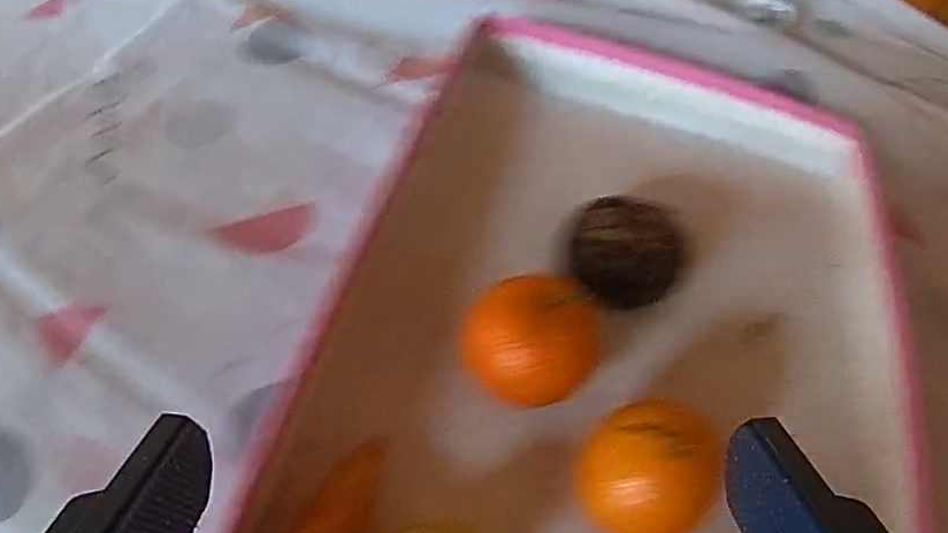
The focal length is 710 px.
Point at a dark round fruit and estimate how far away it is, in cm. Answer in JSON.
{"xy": [629, 236], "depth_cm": 23.8}
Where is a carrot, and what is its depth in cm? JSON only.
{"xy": [328, 527], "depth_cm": 16.5}
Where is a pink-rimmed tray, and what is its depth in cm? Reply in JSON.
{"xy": [764, 237], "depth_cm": 28.1}
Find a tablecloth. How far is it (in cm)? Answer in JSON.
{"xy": [13, 136], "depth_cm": 26.8}
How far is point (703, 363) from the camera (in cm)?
23.5
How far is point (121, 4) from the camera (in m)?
0.34
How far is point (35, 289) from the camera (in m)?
0.22
